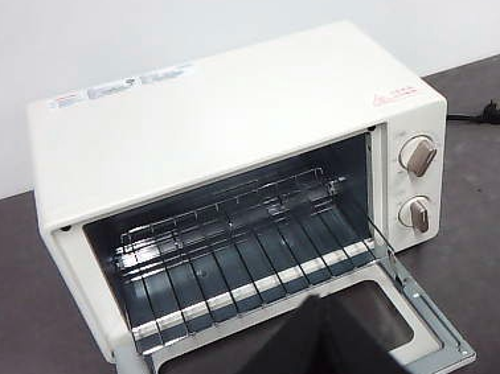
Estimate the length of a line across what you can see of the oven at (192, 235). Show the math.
True size ≈ 36.1 cm
Edge pixels: (53, 260), (440, 192)
Apparent size = sqrt((440 - 53)^2 + (260 - 192)^2) = 393 px
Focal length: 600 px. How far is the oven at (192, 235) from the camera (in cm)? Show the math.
Depth = focal length * true size / apparent size = 600 * 36.1 / 393 = 55.1 cm
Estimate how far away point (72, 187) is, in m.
0.483
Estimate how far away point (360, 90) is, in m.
0.561
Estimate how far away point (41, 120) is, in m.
0.570
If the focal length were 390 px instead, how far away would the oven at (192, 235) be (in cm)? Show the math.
Depth = focal length * true size / apparent size = 390 * 36.1 / 393 = 35.8 cm
